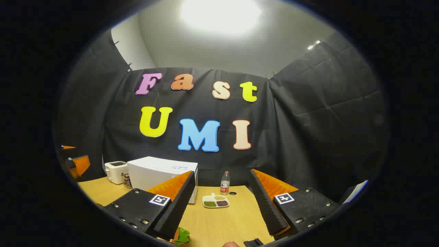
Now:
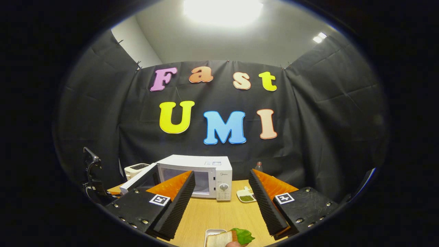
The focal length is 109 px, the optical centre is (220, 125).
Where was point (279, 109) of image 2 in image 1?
[256, 121]
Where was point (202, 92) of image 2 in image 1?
[182, 100]
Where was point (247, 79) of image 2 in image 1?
[227, 88]
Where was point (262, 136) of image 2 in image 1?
[235, 146]
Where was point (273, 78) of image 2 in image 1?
[254, 88]
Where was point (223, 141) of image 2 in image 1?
[196, 148]
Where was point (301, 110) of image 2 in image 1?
[279, 122]
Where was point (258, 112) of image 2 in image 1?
[233, 122]
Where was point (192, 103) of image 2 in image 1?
[170, 109]
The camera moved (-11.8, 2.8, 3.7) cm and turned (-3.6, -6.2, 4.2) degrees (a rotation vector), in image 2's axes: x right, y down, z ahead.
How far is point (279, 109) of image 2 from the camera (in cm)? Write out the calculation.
Match in image 1: (256, 121)
Lens distortion: too large to triangulate
Estimated depth: about 94.8 cm
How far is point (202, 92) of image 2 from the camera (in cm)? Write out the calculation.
Match in image 1: (182, 100)
Lens distortion: too large to triangulate
Estimated depth: about 93.3 cm
